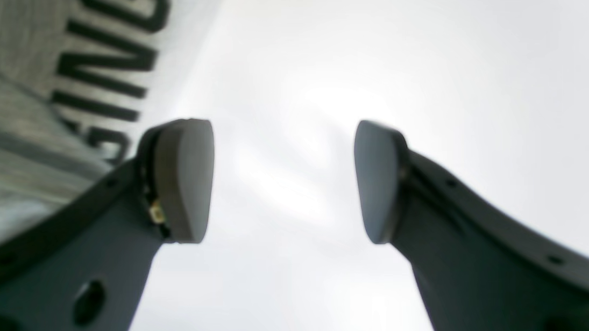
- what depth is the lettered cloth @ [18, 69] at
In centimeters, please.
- 12.3 cm.
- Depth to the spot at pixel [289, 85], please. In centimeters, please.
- 16.6 cm.
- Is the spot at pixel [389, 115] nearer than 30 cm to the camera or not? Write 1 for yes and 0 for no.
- 1
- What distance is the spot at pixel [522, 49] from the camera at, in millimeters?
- 175 mm.
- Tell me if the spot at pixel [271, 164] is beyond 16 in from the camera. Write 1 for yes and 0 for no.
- 0
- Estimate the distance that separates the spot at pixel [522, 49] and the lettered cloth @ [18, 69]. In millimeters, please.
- 262 mm.
